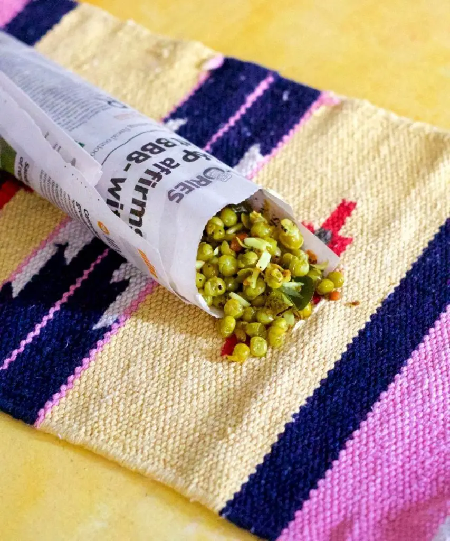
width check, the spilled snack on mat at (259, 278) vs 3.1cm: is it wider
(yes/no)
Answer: yes
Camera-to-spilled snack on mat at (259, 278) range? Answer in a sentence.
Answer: I'd say 44.5cm.
